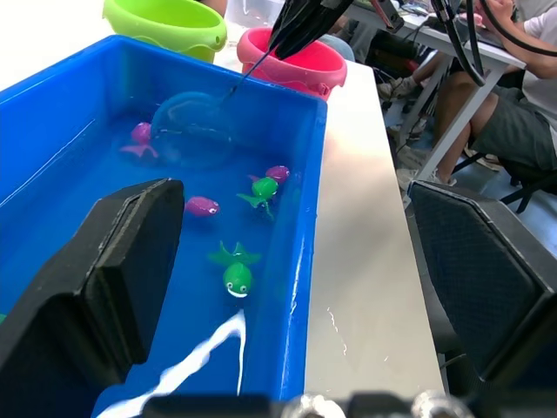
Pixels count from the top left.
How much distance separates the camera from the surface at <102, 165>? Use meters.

That's 0.254 m.

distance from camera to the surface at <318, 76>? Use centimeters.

Roughly 29.1 cm from the viewpoint.

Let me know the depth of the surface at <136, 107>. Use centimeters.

It's roughly 29.8 cm from the lens.

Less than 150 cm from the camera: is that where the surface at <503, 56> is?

Yes

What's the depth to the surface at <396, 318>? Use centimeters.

Maybe 23.7 cm.

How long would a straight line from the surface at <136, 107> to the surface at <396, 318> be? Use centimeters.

Close to 27.1 cm.

